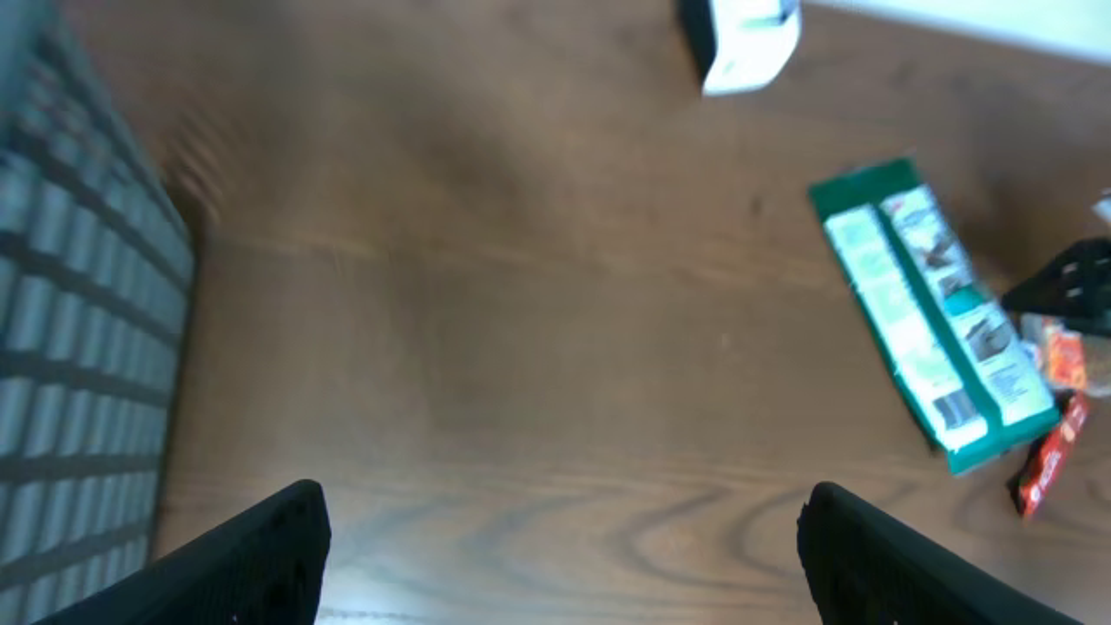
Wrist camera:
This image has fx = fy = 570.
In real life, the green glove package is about 29.6 centimetres long.
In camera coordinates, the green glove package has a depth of 51.8 centimetres.
